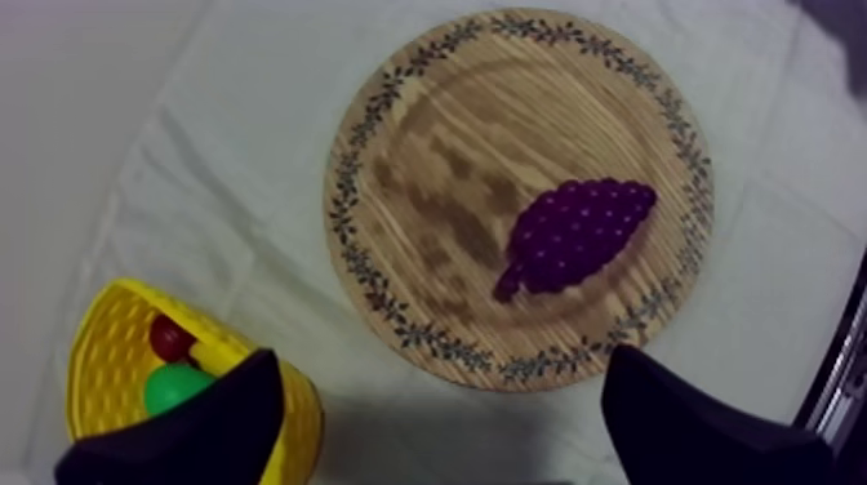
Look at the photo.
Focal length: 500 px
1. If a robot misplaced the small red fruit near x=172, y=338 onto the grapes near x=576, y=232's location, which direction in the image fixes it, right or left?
left
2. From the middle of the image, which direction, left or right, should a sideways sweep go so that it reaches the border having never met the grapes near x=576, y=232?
left
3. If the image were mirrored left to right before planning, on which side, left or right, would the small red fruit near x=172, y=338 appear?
right
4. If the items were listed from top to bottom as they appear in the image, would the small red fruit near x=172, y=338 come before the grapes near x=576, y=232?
no
